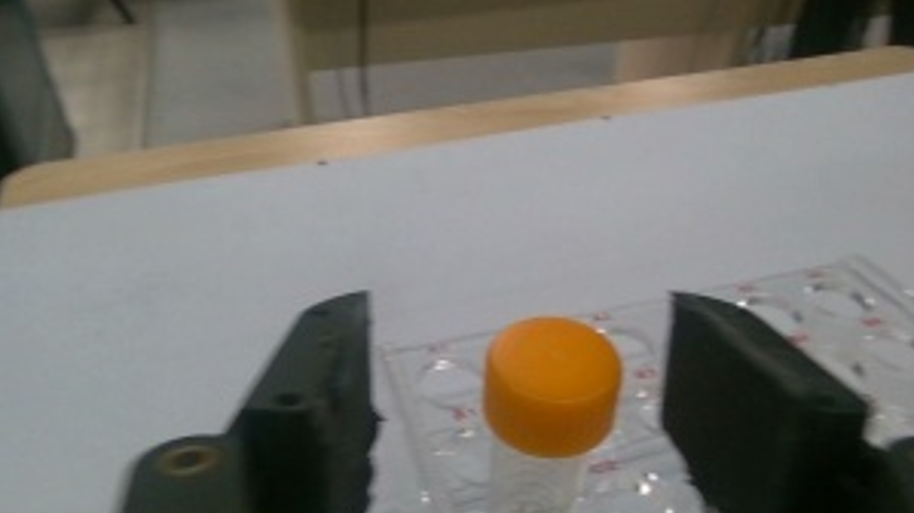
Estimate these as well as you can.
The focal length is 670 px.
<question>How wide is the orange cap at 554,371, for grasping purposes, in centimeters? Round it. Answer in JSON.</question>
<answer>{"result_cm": 2}</answer>
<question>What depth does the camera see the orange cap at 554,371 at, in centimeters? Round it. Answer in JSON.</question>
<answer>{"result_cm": 10}</answer>
